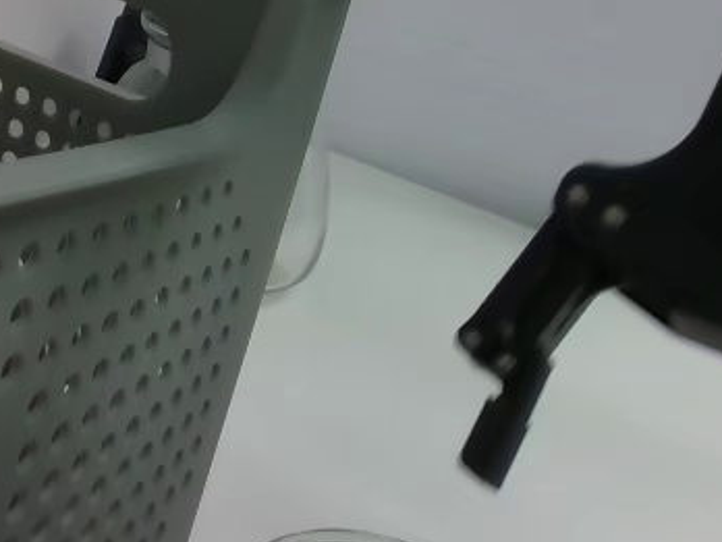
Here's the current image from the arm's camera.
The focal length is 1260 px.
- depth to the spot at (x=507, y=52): 85 centimetres
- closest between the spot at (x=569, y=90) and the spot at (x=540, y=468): The spot at (x=540, y=468)
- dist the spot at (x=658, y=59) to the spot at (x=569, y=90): 6 centimetres
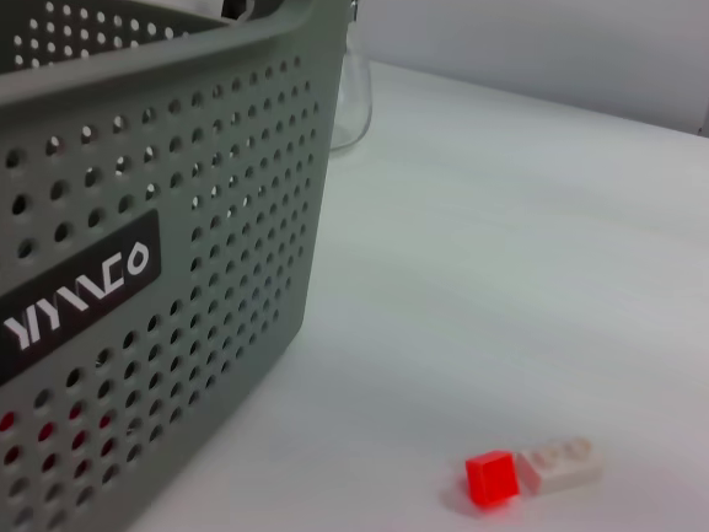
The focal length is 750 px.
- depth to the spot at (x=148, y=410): 23 centimetres
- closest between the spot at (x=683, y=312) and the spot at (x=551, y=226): The spot at (x=683, y=312)
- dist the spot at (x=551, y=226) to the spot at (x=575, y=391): 18 centimetres
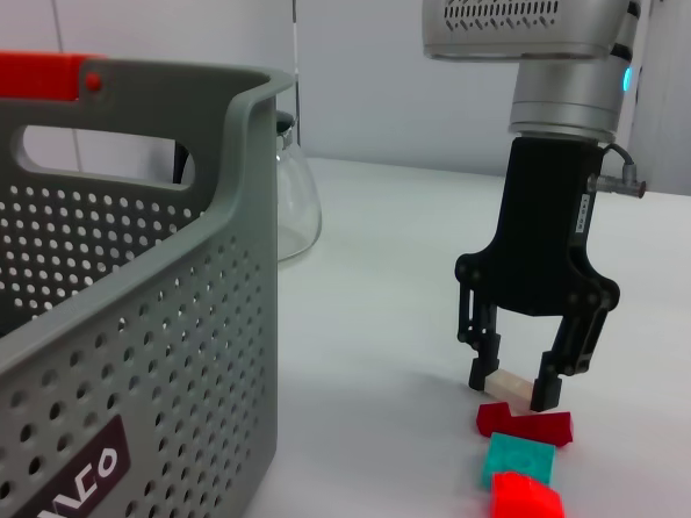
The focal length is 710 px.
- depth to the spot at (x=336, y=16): 82 centimetres
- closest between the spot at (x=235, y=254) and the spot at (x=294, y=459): The spot at (x=235, y=254)
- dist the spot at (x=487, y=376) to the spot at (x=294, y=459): 12 centimetres
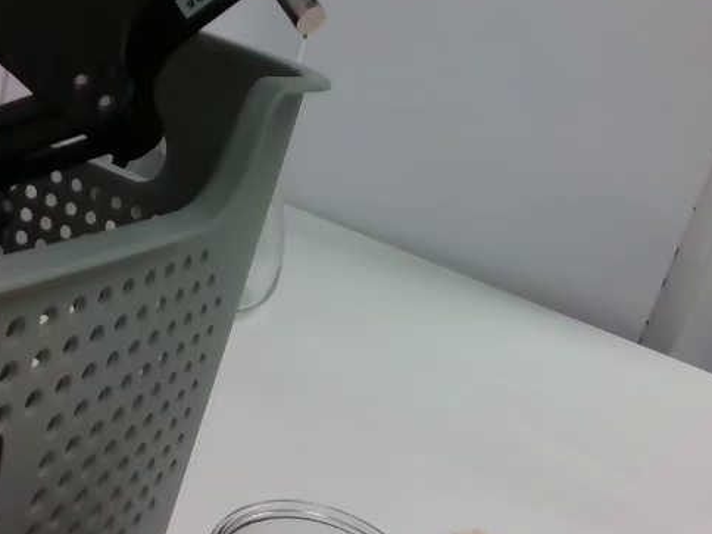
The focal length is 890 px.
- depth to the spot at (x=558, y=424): 58 centimetres
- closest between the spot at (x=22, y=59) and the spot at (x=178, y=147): The spot at (x=22, y=59)
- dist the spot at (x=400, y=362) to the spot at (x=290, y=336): 8 centimetres
